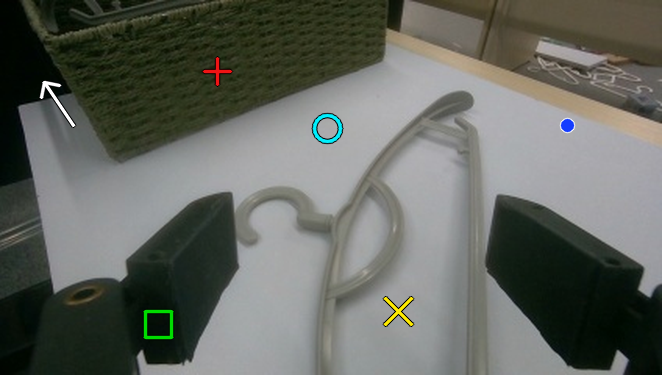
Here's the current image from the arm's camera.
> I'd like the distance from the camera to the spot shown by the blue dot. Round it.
0.36 metres
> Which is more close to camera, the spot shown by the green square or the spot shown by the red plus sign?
The spot shown by the green square
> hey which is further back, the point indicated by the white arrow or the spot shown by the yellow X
The point indicated by the white arrow
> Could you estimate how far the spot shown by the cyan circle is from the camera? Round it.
0.37 metres
